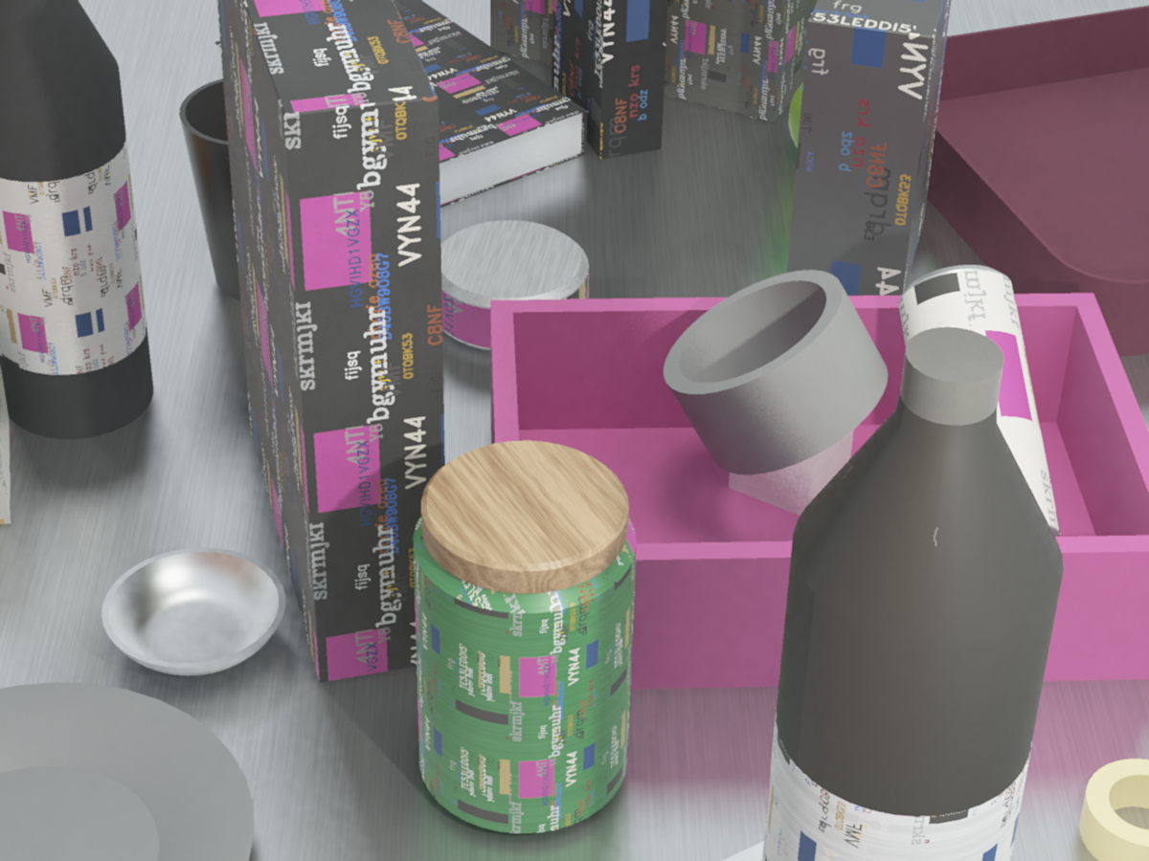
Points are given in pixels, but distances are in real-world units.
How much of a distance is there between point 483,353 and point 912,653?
0.554 m

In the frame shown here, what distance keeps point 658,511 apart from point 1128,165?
446 millimetres

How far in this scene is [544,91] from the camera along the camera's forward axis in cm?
143.4

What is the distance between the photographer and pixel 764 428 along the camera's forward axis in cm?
107.3

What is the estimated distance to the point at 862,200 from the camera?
4.197 feet

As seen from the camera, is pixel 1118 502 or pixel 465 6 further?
pixel 465 6

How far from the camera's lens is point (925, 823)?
79.2 cm

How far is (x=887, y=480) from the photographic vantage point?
0.743 metres

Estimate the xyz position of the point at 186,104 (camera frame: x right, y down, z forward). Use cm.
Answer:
(-20.5, -17.2, 126.3)

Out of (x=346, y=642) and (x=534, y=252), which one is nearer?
(x=346, y=642)

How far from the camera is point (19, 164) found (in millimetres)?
1105

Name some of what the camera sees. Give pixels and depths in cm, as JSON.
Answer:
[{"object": "box", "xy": [867, 140], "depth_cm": 125.7}, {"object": "jar", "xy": [524, 635], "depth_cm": 91.8}]

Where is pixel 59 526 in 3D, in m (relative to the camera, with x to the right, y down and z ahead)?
(-0.247, 0.046, 1.146)

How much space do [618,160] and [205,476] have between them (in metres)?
0.376

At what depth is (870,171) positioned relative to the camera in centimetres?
126.8

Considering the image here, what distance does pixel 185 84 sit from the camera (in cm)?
149.6

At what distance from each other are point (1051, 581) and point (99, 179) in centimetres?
54.9

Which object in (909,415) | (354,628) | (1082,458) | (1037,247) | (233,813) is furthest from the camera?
(1037,247)
